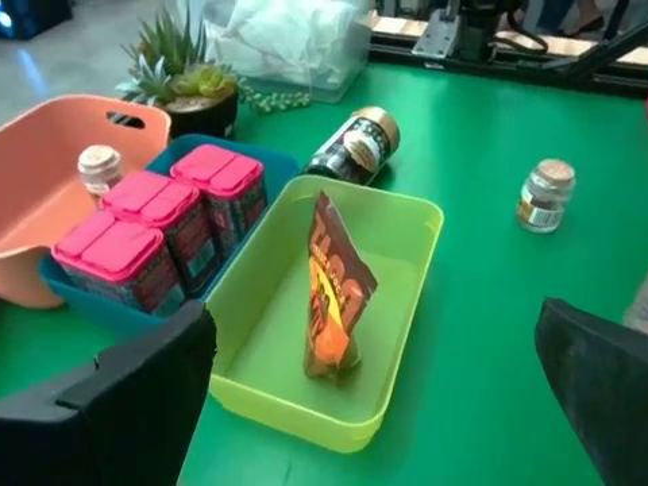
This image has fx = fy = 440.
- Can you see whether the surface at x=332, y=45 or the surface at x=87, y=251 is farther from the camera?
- The surface at x=332, y=45.
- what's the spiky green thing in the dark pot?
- It's a succulent plant, possibly artificial.
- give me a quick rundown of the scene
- A gripper is over a green work surface with several plastic bins holding packaged items. Some jars sit loose on the surface, and there are potted succulents and a clear tub toward the back. Part of some dark equipment shows along the top right.
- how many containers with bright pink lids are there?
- There are three containers with bright pink lids.
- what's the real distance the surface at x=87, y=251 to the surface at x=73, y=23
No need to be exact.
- 152 inches.
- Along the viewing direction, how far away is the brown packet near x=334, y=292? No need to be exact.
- 10 inches.
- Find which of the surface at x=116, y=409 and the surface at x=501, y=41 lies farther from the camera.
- The surface at x=501, y=41.
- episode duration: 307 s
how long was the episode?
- The episode was 307 s long.
